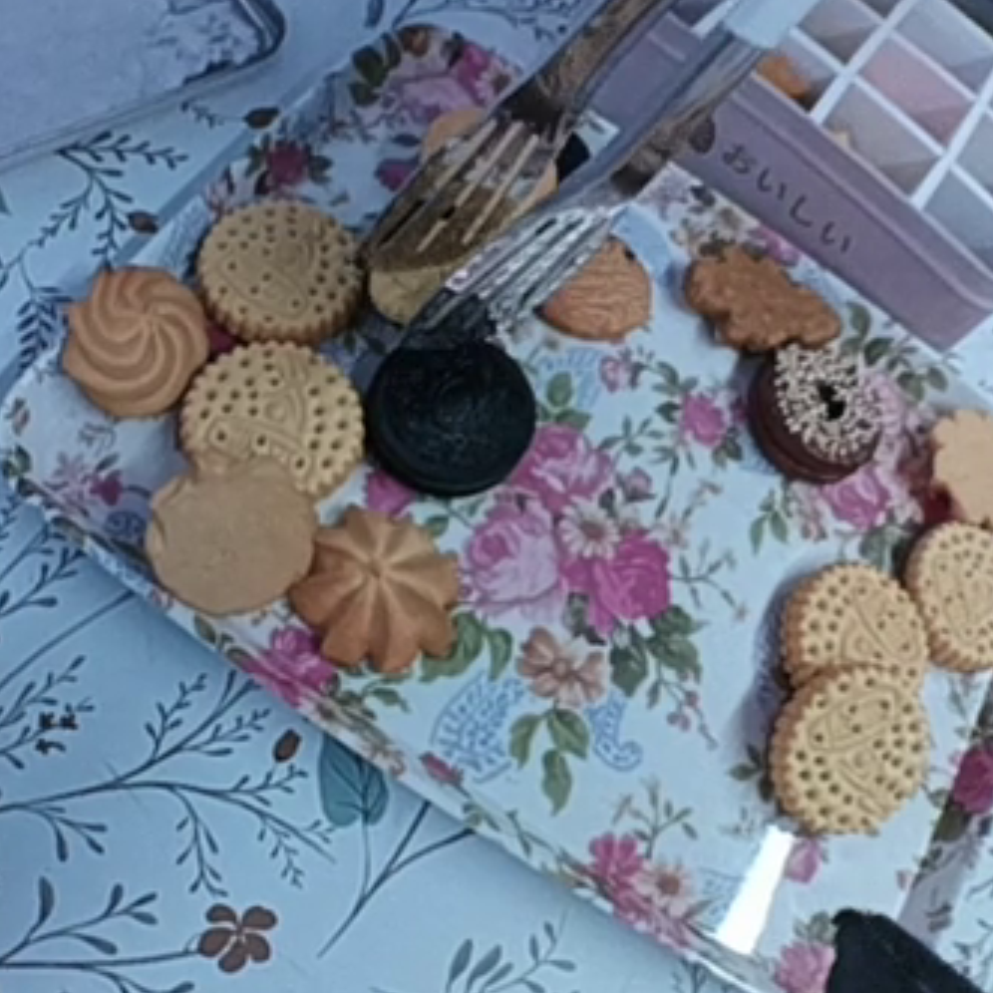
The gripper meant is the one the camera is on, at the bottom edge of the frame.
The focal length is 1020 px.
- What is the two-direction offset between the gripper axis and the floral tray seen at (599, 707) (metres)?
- right: 0.050 metres and down: 0.082 metres
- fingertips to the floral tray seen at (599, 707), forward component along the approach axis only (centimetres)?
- 14.6 centimetres
